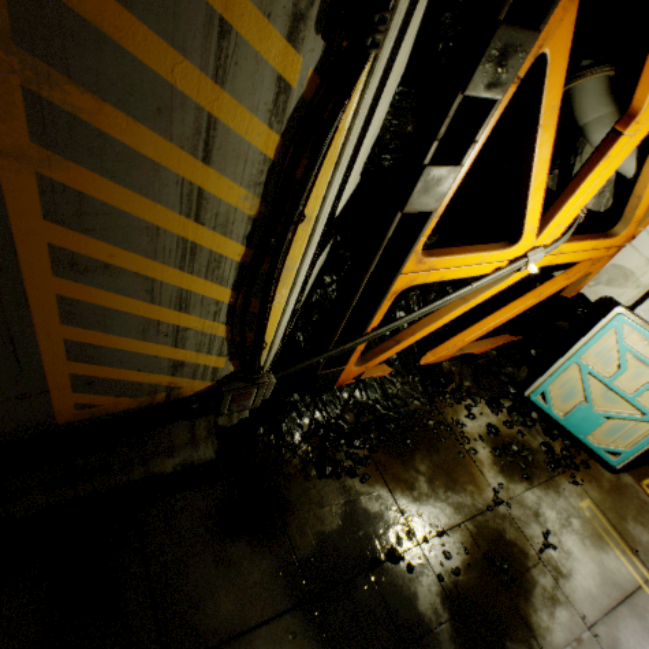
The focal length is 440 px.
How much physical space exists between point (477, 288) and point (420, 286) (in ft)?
4.32

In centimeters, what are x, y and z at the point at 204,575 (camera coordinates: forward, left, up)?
(451, 125, -256)

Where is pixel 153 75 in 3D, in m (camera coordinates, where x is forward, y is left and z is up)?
(2.15, 0.89, 1.30)

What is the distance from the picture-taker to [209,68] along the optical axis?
2257mm

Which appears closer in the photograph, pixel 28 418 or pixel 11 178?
pixel 11 178

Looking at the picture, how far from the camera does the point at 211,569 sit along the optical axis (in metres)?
4.57

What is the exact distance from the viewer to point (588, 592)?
19.1 feet

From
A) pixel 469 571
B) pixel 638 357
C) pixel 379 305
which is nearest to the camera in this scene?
pixel 379 305

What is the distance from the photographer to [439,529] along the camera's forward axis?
18.7ft

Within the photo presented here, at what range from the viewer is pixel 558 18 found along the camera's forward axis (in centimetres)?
313

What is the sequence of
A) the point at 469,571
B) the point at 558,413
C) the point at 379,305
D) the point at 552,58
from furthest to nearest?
the point at 558,413, the point at 469,571, the point at 379,305, the point at 552,58

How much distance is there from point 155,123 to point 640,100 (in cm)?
469

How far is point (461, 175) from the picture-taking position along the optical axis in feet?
13.1

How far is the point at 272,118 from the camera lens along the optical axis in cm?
265

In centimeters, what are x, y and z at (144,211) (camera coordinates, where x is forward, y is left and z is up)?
(273, 118, 74)

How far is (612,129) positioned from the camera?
4.76 m

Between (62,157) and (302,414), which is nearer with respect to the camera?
(62,157)

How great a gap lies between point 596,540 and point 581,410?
1.78 m

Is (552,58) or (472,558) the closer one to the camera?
(552,58)

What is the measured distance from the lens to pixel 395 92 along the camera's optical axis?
201 inches

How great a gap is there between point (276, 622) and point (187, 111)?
4680 millimetres

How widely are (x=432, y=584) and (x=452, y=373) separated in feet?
10.7

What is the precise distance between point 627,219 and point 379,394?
4347mm
